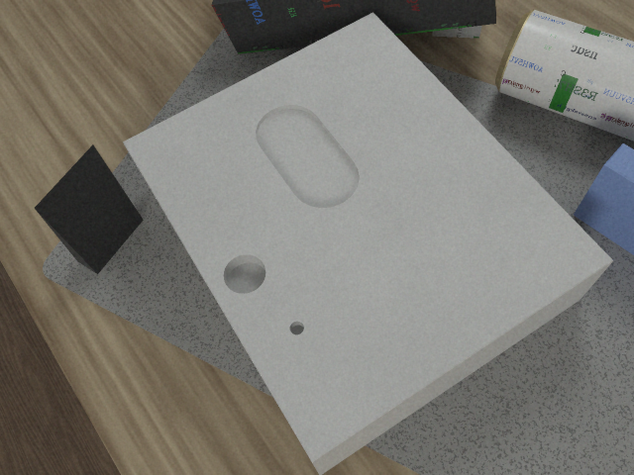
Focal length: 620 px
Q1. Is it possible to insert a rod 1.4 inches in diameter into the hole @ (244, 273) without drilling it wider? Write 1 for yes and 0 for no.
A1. 0

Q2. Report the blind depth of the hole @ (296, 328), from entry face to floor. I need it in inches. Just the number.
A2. 0.2

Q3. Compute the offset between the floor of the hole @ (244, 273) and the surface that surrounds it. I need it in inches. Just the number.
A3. 0.4

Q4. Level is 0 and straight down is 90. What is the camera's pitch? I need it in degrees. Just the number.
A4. 63

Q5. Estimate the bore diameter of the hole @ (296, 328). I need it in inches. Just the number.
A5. 0.3

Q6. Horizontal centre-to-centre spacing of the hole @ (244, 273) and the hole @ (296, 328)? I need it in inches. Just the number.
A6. 1.5

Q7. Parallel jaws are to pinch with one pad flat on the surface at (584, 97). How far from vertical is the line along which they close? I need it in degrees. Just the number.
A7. 71

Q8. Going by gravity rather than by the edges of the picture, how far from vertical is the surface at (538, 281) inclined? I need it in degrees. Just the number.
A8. 90

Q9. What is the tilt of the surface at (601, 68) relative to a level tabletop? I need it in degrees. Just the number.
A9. 31

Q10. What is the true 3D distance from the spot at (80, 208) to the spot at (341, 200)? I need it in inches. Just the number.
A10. 5.5

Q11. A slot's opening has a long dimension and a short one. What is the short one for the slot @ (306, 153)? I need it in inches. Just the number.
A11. 1.5

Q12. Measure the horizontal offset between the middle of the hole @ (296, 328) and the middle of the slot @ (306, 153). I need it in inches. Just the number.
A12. 3.9

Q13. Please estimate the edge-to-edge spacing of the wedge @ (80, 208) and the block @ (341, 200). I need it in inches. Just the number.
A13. 0.5

